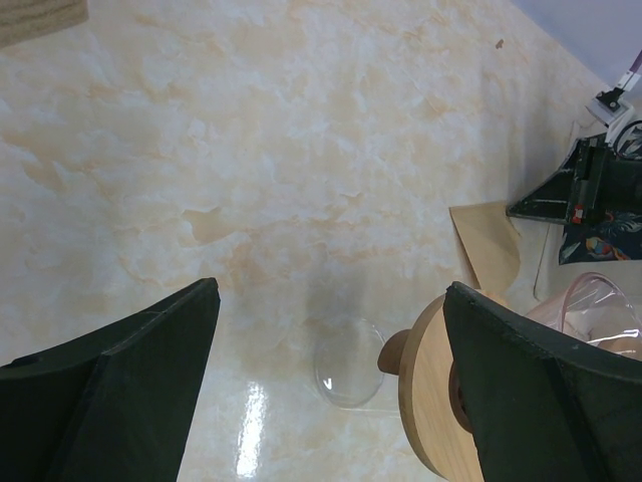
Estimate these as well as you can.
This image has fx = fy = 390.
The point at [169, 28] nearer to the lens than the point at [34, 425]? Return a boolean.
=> false
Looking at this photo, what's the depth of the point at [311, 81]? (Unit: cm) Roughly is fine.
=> 39 cm
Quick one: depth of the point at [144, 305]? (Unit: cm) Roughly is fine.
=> 28 cm
